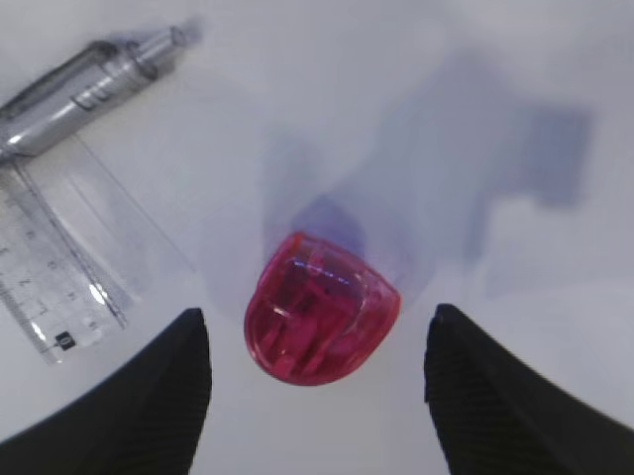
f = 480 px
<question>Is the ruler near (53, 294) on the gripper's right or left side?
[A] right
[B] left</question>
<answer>[B]</answer>
